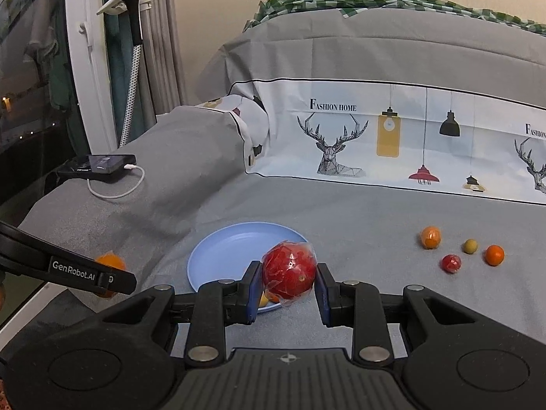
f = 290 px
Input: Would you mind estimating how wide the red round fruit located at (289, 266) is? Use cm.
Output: About 2.4 cm
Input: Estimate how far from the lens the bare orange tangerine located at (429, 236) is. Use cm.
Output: About 46.0 cm
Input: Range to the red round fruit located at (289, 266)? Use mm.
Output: About 130 mm
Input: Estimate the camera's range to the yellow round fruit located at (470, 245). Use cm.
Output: About 44.2 cm
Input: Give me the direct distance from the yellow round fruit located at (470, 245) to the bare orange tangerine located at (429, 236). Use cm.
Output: About 8.4 cm
